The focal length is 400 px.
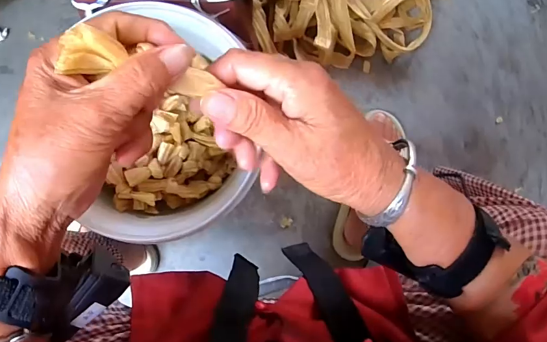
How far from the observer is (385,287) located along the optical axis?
14.20 inches

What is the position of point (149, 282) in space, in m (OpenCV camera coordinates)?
(-0.122, 0.112, 0.376)

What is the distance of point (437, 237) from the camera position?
22.0 cm

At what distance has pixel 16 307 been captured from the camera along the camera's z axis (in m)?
0.166

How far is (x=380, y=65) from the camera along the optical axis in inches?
27.12

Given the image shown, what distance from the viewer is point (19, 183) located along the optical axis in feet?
0.506

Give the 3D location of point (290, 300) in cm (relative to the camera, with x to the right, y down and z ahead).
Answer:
(1.9, 11.4, 34.7)

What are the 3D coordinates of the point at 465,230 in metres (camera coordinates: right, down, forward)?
(0.120, 0.031, 0.224)

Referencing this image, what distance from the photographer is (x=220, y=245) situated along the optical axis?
678mm

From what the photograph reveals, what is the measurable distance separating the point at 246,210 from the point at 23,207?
50.5 cm

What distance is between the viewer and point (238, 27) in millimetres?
475

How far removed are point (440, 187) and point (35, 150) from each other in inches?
8.61

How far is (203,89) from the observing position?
204 mm

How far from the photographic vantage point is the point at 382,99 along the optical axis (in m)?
0.694
